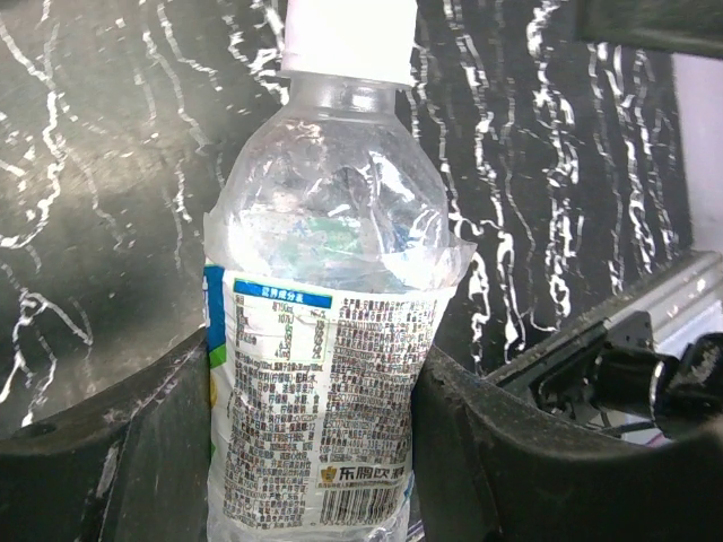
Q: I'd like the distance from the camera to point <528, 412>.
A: about 8.5 centimetres
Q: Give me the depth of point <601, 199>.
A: about 51.0 centimetres
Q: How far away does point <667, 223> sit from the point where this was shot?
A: about 59.0 centimetres
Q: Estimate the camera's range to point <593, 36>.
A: about 12.5 centimetres
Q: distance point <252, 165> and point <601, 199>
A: about 48.4 centimetres
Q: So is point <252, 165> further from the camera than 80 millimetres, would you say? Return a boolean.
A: true
